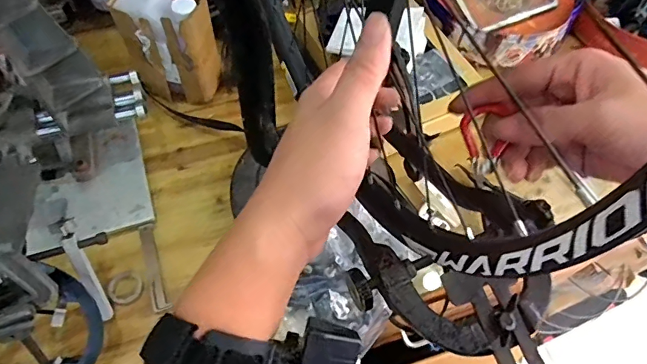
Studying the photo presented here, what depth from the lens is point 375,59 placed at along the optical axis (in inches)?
9.10

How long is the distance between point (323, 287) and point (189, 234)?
23.2 centimetres

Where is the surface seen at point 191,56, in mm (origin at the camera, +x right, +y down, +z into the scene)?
(-208, -197, 723)

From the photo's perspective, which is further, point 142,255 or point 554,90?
point 142,255

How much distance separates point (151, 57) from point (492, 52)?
0.594 m

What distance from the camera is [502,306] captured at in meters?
0.294

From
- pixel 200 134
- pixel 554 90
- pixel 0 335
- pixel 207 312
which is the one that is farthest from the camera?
pixel 200 134

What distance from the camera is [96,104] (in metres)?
0.663

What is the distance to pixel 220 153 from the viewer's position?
2.486 ft

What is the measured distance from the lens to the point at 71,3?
2.931 ft

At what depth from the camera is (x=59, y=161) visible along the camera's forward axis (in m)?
0.706

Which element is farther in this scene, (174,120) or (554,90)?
(174,120)

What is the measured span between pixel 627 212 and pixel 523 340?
6.48 inches

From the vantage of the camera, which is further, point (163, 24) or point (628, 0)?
point (628, 0)

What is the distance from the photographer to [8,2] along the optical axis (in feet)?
1.624

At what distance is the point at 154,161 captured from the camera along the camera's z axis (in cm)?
76.9

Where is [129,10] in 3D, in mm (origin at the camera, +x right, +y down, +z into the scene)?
(-282, -250, 672)

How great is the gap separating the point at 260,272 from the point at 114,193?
1.942 feet

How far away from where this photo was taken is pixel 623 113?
0.846ft

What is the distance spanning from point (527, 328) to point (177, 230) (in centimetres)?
54.2

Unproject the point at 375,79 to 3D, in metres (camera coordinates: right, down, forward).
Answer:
(0.026, -0.052, 0.231)

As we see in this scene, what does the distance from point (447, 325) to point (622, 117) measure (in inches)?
6.21

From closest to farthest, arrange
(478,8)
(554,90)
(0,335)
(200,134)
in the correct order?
(554,90) < (0,335) < (200,134) < (478,8)
